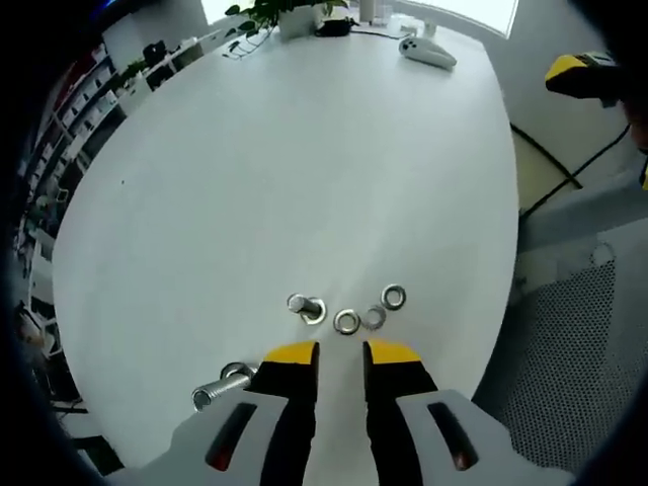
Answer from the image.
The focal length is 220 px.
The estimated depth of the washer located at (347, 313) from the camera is 158 mm.
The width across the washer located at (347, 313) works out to 20 mm.
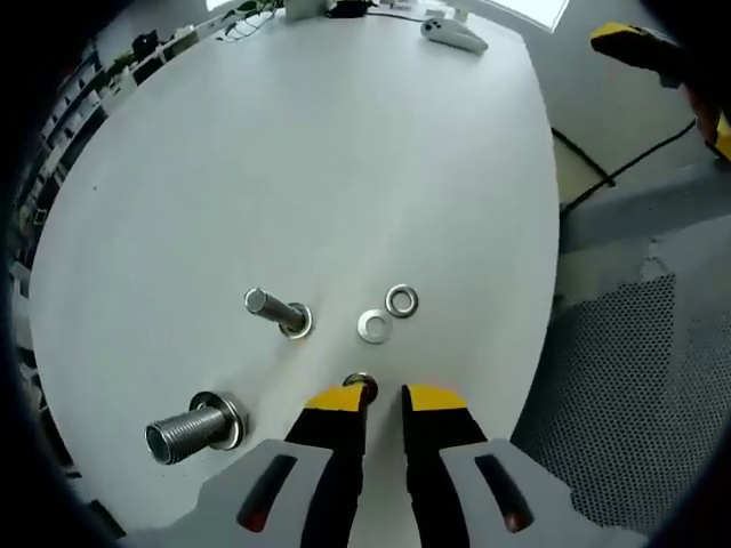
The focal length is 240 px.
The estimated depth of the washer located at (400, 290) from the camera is 144 mm.
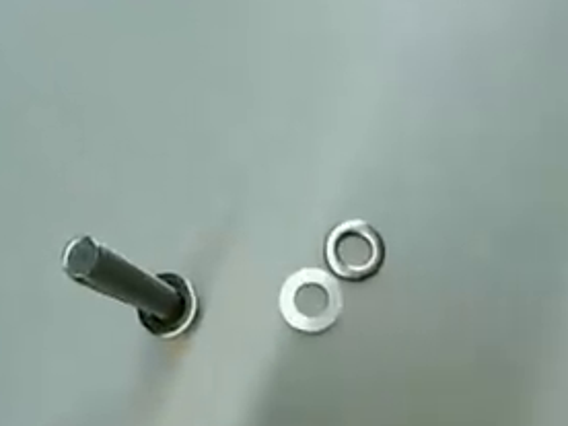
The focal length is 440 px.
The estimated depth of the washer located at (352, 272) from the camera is 139 mm.
